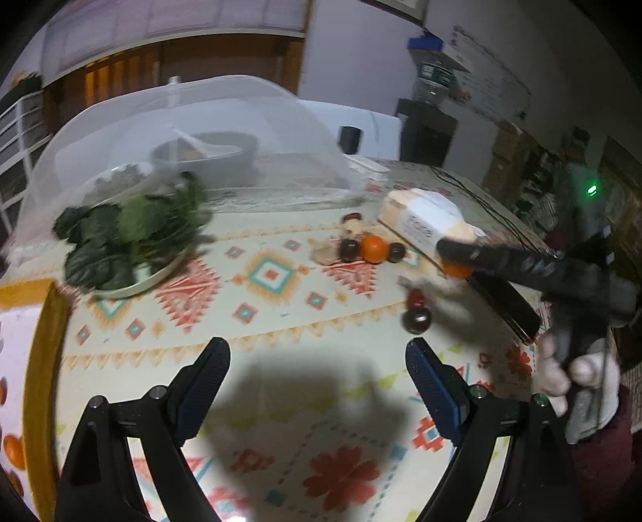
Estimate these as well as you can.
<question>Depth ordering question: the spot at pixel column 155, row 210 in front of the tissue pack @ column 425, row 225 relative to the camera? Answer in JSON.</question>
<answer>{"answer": true}</answer>
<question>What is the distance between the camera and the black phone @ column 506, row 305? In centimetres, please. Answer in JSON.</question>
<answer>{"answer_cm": 26.5}</answer>
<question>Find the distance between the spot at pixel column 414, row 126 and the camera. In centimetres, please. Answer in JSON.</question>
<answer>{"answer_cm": 121.6}</answer>
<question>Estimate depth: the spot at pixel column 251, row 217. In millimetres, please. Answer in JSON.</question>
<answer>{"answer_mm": 336}</answer>
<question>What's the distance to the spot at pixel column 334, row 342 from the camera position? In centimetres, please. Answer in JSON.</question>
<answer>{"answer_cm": 21.3}</answer>
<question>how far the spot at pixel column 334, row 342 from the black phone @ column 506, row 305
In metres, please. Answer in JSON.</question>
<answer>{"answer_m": 0.250}</answer>
